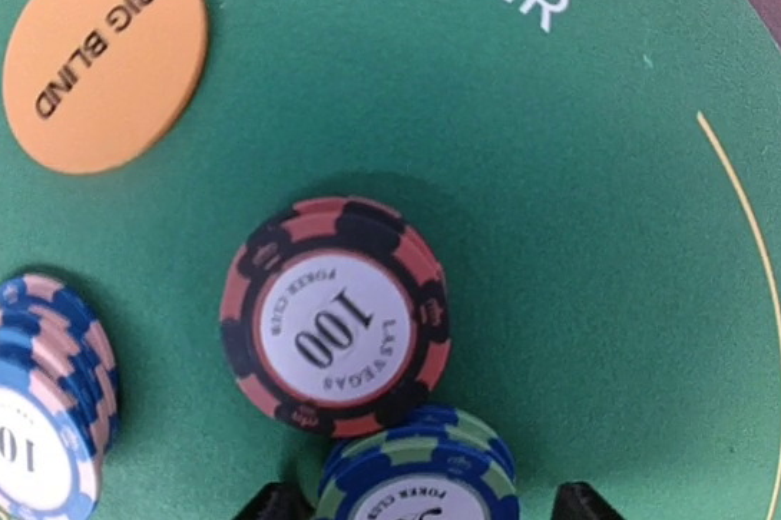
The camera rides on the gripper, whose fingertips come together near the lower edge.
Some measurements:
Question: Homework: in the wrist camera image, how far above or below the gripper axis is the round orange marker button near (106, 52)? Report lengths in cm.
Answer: 9.2 cm up.

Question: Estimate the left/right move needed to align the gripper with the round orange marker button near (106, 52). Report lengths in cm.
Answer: My estimate is 6.4 cm to the left.

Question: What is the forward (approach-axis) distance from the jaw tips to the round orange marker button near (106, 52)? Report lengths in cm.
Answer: Approx. 2.4 cm.

